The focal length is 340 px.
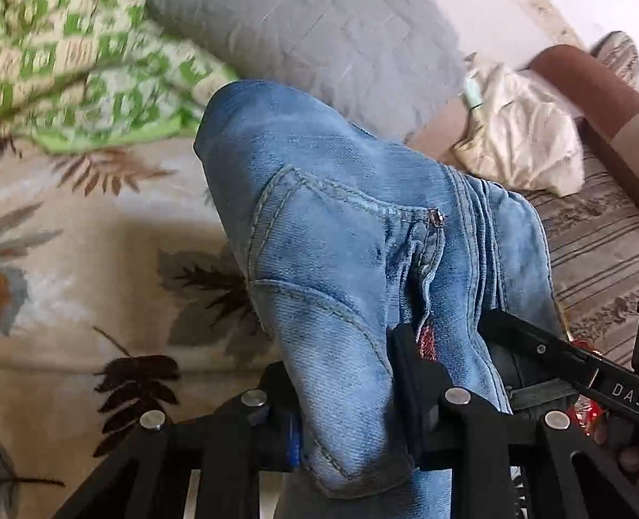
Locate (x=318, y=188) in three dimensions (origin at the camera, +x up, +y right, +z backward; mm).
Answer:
(24, 0, -111)

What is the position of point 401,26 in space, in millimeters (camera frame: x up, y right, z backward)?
(377, 124, -435)

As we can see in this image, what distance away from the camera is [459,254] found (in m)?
0.157

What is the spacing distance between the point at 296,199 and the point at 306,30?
0.399 m

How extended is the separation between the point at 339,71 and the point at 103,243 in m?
0.359

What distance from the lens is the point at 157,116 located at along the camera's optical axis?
0.354 metres

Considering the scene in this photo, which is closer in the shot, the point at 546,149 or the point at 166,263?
the point at 166,263

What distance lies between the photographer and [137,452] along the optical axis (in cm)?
5.8

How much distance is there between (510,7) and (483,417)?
3.658ft

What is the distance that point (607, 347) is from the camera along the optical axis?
443mm

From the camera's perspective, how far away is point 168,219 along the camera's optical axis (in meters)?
0.300

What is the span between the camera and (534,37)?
73.9cm

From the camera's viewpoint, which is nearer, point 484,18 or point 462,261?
point 462,261

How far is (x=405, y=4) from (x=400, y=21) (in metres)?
0.044

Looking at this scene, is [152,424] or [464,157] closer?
[152,424]

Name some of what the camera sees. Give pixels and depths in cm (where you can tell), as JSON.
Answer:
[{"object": "brown armrest", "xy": [625, 108]}, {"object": "green patterned cloth", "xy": [25, 37]}, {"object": "cream cloth", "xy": [522, 136], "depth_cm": 66.4}, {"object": "leaf-patterned blanket", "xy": [25, 255]}]

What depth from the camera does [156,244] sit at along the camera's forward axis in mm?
277

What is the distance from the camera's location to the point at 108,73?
289 mm
